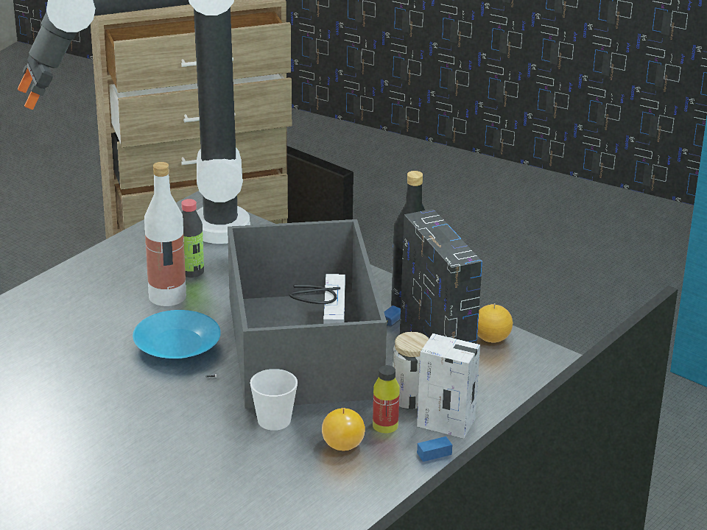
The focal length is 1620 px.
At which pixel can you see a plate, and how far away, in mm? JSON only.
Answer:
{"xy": [176, 334], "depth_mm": 3187}

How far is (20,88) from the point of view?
3.383 metres

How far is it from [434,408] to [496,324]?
302 millimetres

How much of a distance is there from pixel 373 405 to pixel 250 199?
6.792ft

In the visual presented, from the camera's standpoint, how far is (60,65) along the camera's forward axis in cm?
637.4

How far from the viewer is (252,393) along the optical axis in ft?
9.535

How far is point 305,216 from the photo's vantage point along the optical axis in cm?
520.4

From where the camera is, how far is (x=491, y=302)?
16.198 ft

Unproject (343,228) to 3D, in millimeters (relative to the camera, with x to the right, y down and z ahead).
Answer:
(-20, -73, 3251)

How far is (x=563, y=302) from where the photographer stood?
494.7cm

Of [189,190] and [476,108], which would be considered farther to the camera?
[476,108]

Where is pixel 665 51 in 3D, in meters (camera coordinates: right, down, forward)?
(1.013, -0.695, 5.272)

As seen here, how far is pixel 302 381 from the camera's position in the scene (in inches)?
117.13

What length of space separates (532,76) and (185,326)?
2.632m

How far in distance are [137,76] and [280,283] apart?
144.6cm

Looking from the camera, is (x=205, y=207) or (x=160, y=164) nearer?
(x=160, y=164)

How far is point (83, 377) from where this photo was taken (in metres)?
3.065

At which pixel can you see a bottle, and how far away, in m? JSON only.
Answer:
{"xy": [192, 239], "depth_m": 3.331}

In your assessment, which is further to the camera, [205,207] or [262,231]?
[205,207]
